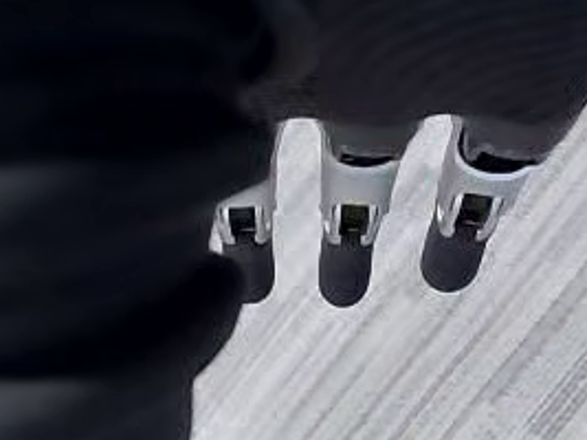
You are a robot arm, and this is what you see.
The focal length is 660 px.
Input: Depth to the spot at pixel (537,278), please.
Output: 72.1 cm
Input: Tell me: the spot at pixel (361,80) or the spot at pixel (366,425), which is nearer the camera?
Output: the spot at pixel (361,80)
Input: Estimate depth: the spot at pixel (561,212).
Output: 75.6 cm
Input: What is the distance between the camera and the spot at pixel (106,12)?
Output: 5.6 cm
